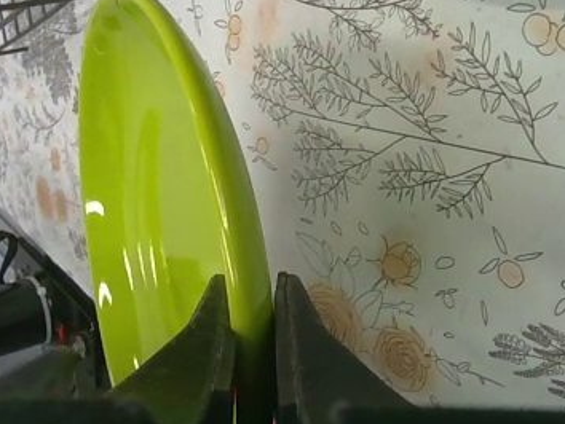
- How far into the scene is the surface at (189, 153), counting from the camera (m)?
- 0.170 metres
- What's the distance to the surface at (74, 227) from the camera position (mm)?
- 500 millimetres
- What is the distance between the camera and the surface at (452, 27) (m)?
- 0.205 metres
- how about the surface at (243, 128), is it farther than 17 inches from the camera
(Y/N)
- N
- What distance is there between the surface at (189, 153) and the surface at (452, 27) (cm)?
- 9.9 centimetres
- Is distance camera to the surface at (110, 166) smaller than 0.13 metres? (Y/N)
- N
